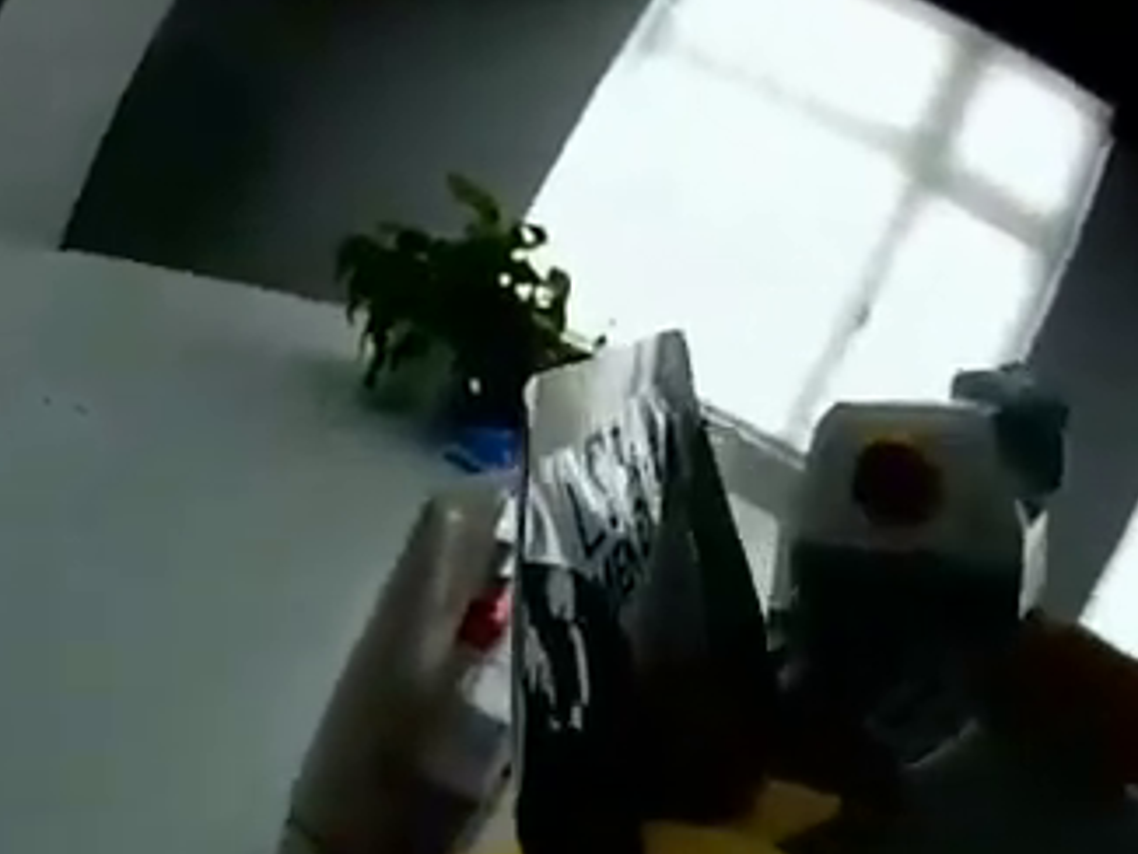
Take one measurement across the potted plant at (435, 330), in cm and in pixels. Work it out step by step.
True size ≈ 29.4 cm
Endpoints: (364, 374), (537, 267)
Apparent size = √((537 − 364)² + (374 − 267)²) = 203 px
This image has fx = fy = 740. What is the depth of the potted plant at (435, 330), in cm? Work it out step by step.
Distance = focal length × true size / apparent size = 740 × 29.4 / 203 = 107.2 cm
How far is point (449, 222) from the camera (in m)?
2.598
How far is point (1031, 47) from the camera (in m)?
2.046
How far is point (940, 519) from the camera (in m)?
0.195
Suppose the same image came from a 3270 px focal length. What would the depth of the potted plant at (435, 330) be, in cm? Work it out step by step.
Distance = focal length × true size / apparent size = 3270 × 29.4 / 203 = 473.6 cm
